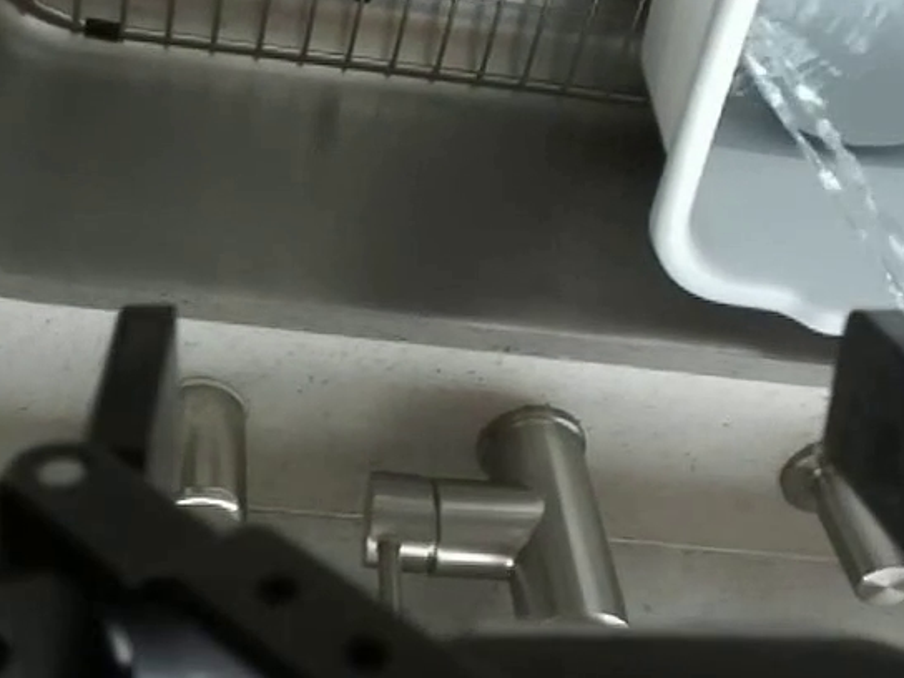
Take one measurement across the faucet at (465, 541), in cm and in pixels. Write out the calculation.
Real size: about 10.7 cm
Edge pixels: (369, 565), (597, 510)
Size in the image = sqrt((597 - 369)^2 + (565 - 510)^2) = 235 px
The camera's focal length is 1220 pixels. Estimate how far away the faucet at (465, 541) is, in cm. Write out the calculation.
Depth = focal length * real size / size in the image = 1220 * 10.7 / 235 = 55.5 cm
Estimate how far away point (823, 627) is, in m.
0.645
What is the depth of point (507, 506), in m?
0.552
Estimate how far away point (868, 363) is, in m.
0.152
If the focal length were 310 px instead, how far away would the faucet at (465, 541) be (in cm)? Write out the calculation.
Depth = focal length * real size / size in the image = 310 * 10.7 / 235 = 14.1 cm
